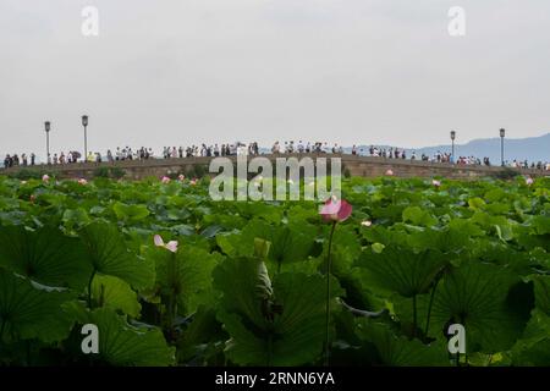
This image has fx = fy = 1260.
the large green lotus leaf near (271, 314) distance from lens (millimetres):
4368
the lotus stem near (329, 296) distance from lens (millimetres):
4403
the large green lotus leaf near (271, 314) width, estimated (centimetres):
43.9
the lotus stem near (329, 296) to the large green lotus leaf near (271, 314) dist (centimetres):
21.2
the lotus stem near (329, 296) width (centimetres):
0.9
